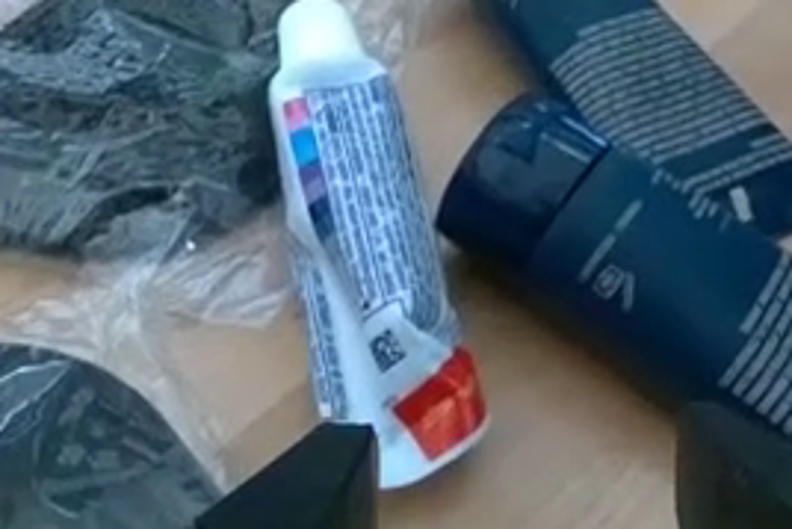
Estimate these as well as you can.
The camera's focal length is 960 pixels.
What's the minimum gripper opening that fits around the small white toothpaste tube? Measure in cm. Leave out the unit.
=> 2.2
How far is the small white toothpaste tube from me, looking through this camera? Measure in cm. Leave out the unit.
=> 14.0
